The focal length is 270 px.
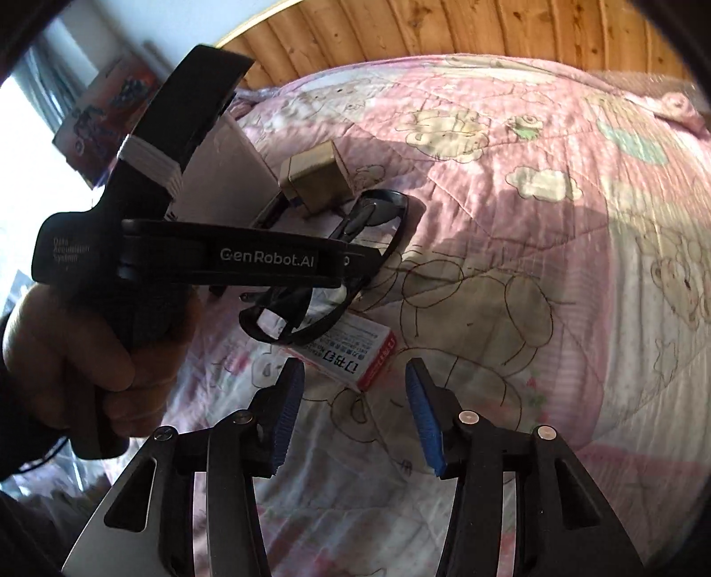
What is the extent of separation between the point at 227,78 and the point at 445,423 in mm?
148

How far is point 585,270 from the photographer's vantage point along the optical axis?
12.7 centimetres

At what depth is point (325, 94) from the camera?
1.350ft

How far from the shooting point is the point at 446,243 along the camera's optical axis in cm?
17.5

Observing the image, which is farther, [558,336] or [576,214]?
[576,214]

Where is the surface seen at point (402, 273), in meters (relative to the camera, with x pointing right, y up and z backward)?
(0.033, 0.014, -0.176)

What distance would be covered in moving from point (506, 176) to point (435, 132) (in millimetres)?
101

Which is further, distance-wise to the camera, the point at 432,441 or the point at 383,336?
the point at 383,336

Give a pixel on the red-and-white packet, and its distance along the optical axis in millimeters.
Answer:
[356, 360], 142 millimeters

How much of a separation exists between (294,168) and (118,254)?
17.4cm

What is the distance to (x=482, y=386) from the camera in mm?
125

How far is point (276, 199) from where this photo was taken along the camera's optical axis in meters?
0.25

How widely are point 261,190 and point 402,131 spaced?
0.543ft

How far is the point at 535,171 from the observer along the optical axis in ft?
0.57

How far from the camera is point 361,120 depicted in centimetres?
30.4

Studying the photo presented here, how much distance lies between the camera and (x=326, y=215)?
0.23m

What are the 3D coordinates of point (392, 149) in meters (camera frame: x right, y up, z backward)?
(0.041, 0.145, -0.247)

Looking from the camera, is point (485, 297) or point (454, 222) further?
point (454, 222)
